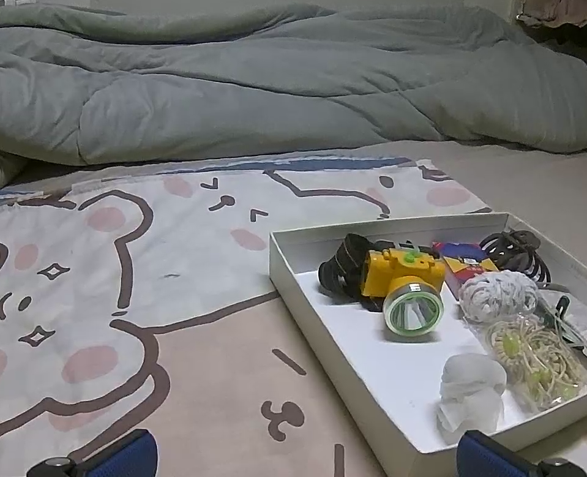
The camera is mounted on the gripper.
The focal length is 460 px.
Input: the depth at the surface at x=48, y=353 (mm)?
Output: Around 327 mm.
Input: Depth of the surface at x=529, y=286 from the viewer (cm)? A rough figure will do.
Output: Around 39 cm.
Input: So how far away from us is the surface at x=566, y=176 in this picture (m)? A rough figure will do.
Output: Around 0.88 m.
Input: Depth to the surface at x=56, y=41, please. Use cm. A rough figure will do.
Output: Around 75 cm.
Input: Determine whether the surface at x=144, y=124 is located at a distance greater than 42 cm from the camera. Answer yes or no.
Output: Yes.
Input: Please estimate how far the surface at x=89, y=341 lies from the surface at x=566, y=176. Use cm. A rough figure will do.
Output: Around 96 cm.
